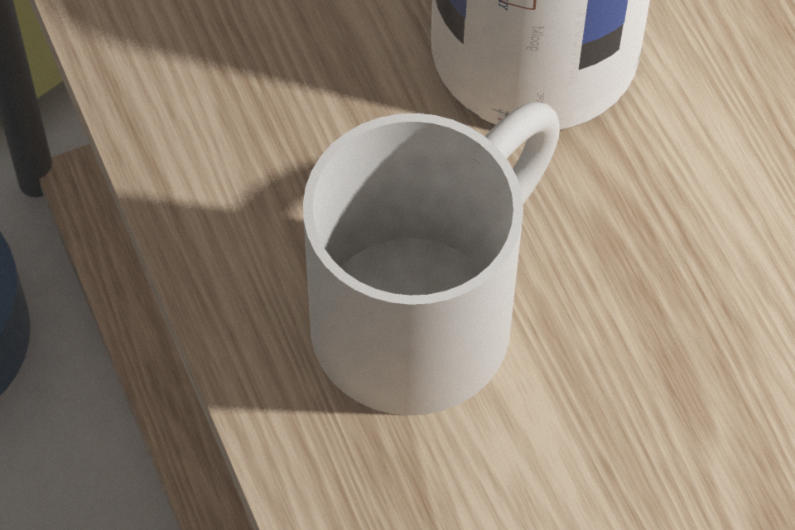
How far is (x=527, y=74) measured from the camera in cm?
77.3

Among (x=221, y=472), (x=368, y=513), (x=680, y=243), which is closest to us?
(x=368, y=513)

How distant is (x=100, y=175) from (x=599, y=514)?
0.49 m

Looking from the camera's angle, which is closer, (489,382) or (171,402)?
(489,382)

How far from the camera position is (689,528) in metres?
0.74

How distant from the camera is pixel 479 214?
0.75 m

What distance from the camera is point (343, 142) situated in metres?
0.71

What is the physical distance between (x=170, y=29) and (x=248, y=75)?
0.04 meters

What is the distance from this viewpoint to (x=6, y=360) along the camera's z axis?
1108 millimetres

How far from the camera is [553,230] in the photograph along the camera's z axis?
2.592 feet

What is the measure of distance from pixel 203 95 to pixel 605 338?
167mm

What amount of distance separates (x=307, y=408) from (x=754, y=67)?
205mm

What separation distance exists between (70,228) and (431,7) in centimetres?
36.7

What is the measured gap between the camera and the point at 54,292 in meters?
1.15

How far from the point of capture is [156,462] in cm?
108.8

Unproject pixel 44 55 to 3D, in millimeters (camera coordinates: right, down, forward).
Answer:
(-183, -109, 1202)

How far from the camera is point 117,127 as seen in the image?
809 millimetres

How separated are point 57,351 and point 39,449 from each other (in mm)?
52

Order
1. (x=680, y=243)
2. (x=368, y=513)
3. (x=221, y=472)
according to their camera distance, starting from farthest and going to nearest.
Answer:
(x=221, y=472) > (x=680, y=243) > (x=368, y=513)

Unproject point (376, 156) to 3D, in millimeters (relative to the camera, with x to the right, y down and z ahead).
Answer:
(-7, -34, 732)

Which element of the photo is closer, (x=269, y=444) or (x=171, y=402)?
(x=269, y=444)

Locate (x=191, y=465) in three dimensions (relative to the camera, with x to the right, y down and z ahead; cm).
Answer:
(-9.7, 9.4, 108.8)
